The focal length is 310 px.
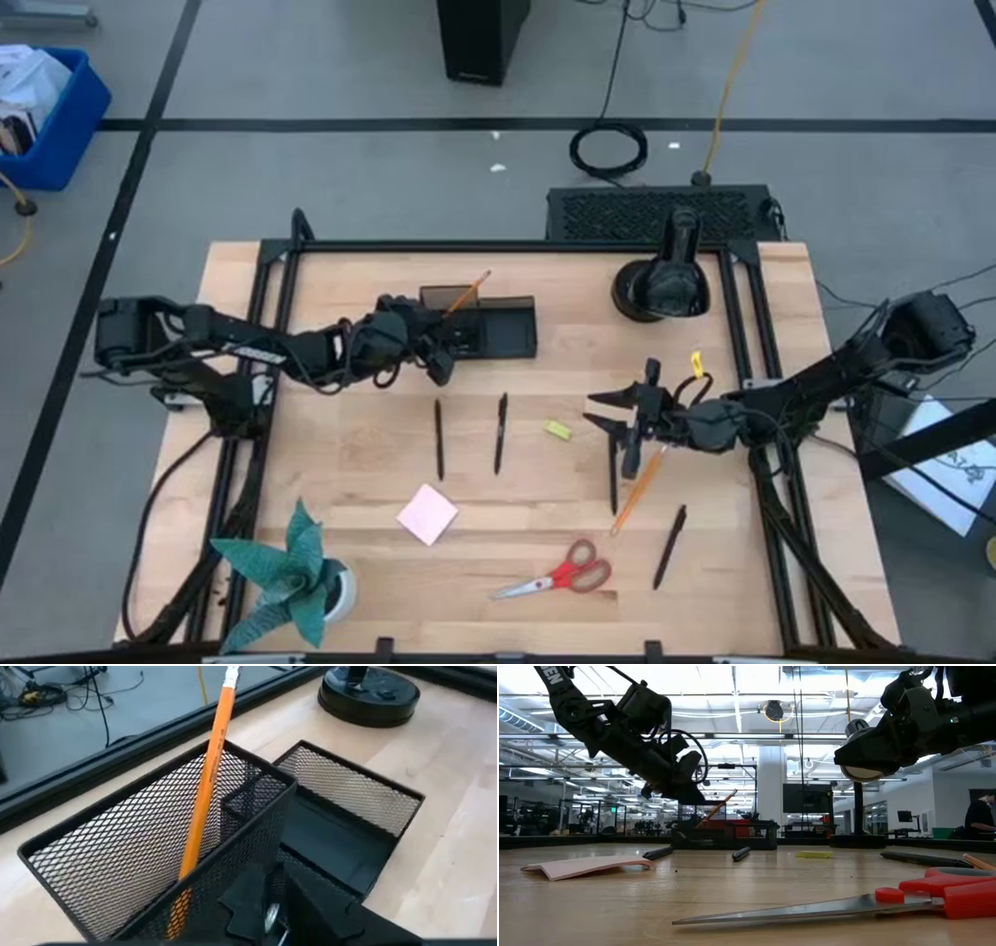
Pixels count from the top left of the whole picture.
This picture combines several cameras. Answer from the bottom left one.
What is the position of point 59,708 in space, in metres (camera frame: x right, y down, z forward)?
(-1.303, -0.671, 2.098)

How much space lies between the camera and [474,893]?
8.78 inches

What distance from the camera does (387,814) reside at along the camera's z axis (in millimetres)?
238

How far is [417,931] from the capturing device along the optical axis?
19.9 centimetres

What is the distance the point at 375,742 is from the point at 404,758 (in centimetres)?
3.8

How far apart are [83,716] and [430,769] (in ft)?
7.241

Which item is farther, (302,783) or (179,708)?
(179,708)

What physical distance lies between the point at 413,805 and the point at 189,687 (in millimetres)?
2458

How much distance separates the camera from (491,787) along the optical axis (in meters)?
0.315

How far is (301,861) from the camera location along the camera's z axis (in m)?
0.231

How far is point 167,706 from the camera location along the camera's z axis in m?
2.189

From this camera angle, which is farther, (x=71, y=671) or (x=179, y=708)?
(x=71, y=671)

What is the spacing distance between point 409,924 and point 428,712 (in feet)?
1.110

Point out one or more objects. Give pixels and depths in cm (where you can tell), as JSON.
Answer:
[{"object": "organizer", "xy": [250, 825]}, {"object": "leaning orange pencil", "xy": [204, 778], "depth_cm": 15.7}]

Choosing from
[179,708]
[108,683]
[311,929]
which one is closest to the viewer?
[311,929]

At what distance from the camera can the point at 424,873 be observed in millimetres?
233

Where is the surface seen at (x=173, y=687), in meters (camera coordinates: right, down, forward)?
(-0.583, -0.923, 2.418)

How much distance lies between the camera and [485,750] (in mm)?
367
